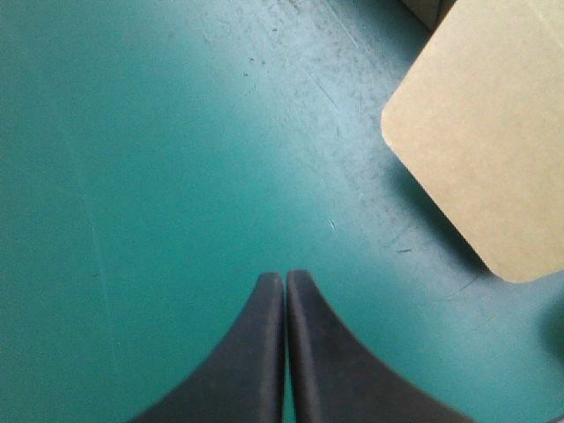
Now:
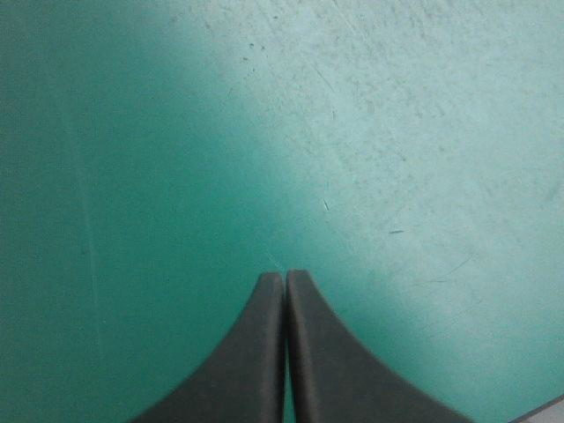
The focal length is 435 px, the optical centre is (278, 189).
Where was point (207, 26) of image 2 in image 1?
[205, 41]
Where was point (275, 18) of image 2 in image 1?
[274, 30]
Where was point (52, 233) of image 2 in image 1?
[61, 256]
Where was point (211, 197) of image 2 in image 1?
[218, 218]
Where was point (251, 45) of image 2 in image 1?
[251, 60]
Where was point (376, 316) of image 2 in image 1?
[386, 336]
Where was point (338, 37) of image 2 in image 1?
[340, 50]
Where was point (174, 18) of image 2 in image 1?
[171, 33]
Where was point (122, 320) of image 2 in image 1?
[136, 342]
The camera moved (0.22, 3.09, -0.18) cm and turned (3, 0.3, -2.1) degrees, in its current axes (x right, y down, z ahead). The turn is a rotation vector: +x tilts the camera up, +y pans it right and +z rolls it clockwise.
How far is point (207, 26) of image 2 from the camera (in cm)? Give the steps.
In image 1: (205, 41)
Lens distortion: small
Corrected for the turn = (205, 41) rotated by (-3, -0.3, 2.1) degrees = (209, 63)
Disparity in y = 63 − 26 = 37 px
Pixels from centre = 63 − 189 = -126 px
Depth = (focal length × move down − pixels from centre × move ahead) / disparity = (435 × 3.09 − (-126) × (-0.18)) / 37 = (1344.15 − 22.68) / 37 = 1321.47 / 37 = 35.7 cm
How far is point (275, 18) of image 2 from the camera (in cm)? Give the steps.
In image 1: (274, 30)
Lens distortion: small
Corrected for the turn = (274, 30) rotated by (-3, -0.3, 2.1) degrees = (277, 55)
Disparity in y = 55 − 18 = 37 px
Pixels from centre = 55 − 189 = -134 px
Depth = (focal length × move down − pixels from centre × move ahead) / disparity = (435 × 3.09 − (-134) × (-0.18)) / 37 = (1344.15 − 24.12) / 37 = 1320.03 / 37 = 35.7 cm
